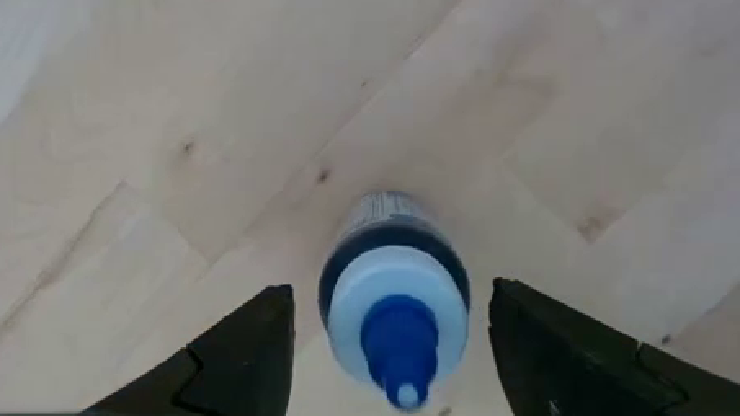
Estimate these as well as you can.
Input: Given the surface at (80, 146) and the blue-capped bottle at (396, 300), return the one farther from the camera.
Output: surface at (80, 146)
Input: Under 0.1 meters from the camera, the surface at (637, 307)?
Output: No.
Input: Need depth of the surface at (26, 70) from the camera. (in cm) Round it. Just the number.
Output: 19
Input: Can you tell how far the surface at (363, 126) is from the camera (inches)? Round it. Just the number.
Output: 8
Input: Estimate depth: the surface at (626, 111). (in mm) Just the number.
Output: 190
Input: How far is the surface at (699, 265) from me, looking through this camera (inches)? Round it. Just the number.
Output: 8
